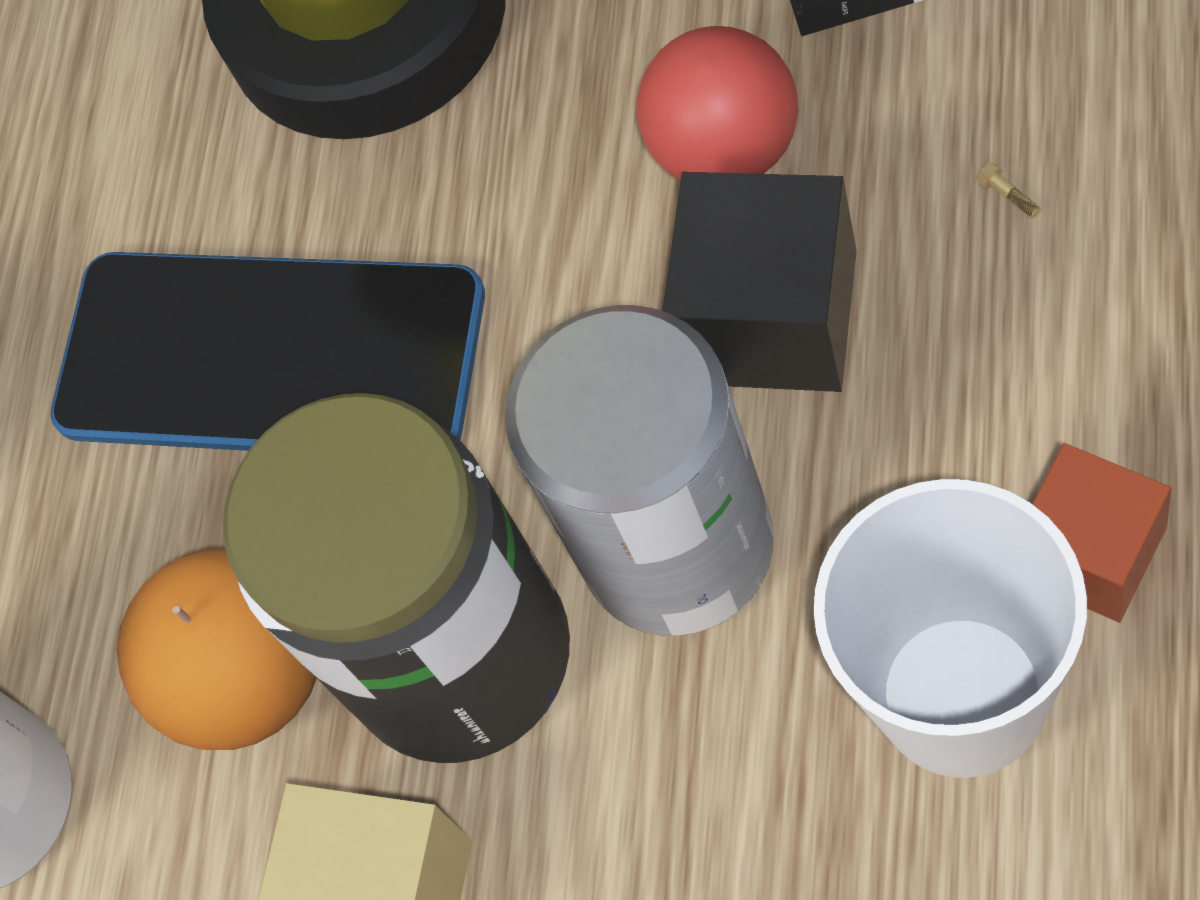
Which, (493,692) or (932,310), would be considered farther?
(932,310)

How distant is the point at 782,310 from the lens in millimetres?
738

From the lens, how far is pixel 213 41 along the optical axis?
85.0 cm

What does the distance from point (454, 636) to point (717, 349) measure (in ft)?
0.520

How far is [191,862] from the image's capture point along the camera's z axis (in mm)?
760

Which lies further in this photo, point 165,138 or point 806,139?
point 165,138

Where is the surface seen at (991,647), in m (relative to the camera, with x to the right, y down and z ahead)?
(0.126, 0.063, 0.734)

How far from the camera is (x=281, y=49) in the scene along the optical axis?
839mm

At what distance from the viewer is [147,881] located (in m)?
0.761

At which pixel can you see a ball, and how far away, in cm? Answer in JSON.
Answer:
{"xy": [717, 103], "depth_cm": 77.4}

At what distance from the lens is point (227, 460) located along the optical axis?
81.7cm

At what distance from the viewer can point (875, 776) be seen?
2.391ft

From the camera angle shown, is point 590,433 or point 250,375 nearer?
point 590,433

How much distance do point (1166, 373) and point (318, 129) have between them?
0.322 metres

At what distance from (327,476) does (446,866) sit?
144 millimetres

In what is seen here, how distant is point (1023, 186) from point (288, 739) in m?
0.318

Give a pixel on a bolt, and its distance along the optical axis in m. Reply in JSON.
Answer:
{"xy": [1007, 189], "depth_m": 0.794}

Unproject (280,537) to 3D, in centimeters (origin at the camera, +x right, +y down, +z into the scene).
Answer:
(-9.0, 2.5, 64.6)

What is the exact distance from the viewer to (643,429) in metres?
0.656
